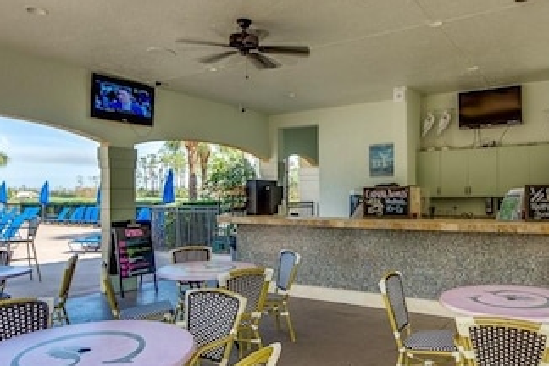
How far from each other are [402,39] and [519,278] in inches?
115

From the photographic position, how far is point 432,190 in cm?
726

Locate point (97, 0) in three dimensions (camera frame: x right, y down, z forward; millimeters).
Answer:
(-1511, -1610, 4122)

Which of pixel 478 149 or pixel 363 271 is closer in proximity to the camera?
pixel 363 271

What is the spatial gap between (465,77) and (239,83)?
348 cm

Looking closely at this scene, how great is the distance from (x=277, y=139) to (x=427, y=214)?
373cm

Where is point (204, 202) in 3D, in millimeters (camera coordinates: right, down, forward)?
(-2018, 617, 13701)

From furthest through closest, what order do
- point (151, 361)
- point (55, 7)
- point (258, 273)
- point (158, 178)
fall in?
point (158, 178) > point (55, 7) > point (258, 273) > point (151, 361)

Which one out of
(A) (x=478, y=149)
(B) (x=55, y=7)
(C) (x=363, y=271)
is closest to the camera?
(B) (x=55, y=7)

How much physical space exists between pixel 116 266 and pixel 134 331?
423 cm

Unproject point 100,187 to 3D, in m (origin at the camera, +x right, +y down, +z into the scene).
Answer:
(-2.48, 0.07, 6.80)

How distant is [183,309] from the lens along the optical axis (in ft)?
10.3

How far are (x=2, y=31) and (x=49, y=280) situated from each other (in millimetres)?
4289

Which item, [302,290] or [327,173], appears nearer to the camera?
[302,290]

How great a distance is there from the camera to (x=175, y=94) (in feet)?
24.6

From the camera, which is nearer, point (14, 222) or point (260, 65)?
point (260, 65)

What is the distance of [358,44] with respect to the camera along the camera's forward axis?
498 centimetres

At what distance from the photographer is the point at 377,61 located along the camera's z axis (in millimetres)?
5592

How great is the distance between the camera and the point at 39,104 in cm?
589

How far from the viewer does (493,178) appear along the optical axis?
6.63 m

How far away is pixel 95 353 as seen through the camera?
201 centimetres

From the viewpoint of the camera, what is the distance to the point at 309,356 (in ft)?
12.2

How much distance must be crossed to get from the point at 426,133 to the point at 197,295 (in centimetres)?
595
